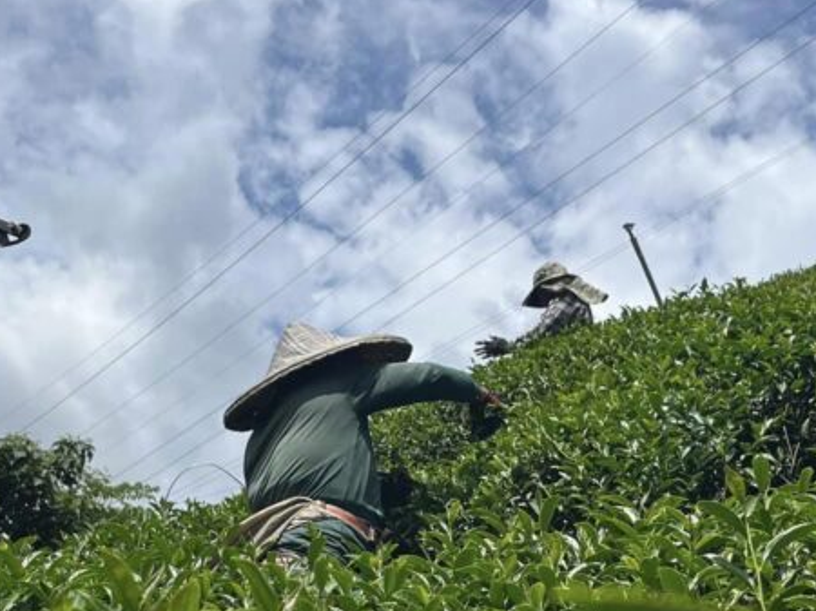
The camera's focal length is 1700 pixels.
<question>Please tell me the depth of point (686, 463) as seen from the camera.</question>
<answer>The camera is 2836 millimeters from point (686, 463).</answer>
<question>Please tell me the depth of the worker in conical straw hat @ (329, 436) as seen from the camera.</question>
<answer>The camera is 3552 millimeters from the worker in conical straw hat @ (329, 436).</answer>
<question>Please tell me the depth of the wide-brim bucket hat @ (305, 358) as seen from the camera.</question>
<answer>The camera is 3723 millimeters from the wide-brim bucket hat @ (305, 358).</answer>
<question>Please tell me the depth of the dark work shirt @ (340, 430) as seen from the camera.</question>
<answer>The camera is 3564 millimeters from the dark work shirt @ (340, 430).</answer>
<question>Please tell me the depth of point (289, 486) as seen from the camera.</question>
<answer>The camera is 3518 millimeters from point (289, 486).</answer>
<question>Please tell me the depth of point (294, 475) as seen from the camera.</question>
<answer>The camera is 3518 millimeters from point (294, 475).</answer>
